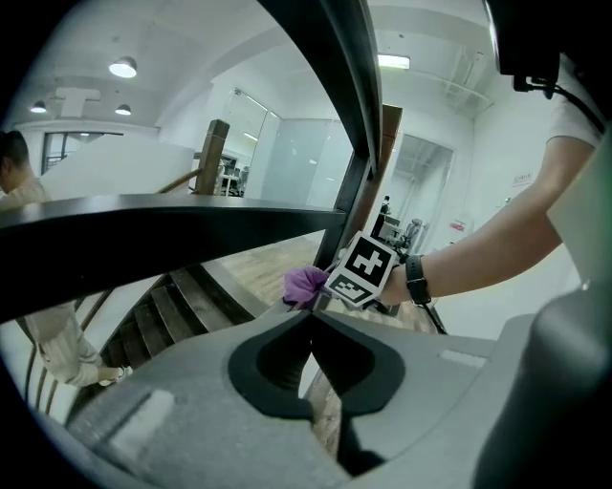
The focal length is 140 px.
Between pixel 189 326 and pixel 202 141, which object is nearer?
pixel 189 326

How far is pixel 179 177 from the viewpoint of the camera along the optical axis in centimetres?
96.8

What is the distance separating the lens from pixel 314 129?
2.358 m

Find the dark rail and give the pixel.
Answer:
[143,244]

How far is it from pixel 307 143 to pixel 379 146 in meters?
2.745

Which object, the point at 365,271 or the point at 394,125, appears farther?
the point at 394,125

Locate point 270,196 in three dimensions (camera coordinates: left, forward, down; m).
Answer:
(0.824, 3.066, -0.976)

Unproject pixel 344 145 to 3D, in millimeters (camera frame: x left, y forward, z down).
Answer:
(-635, 2170, -1620)

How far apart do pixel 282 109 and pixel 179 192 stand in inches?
111.91

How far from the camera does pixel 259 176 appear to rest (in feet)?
9.545

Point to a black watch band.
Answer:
(414, 279)

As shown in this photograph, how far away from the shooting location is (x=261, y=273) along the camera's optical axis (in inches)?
50.47

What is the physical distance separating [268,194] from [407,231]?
11.727ft

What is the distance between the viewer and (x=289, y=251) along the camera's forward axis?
6.387 ft

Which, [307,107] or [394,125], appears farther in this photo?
[307,107]

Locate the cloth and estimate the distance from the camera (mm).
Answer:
[303,284], 322 mm

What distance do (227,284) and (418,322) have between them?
1827 mm

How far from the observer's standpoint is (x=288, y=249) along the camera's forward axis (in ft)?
6.551

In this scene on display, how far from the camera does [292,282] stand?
32.4 cm

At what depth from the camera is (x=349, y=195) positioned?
0.334 m
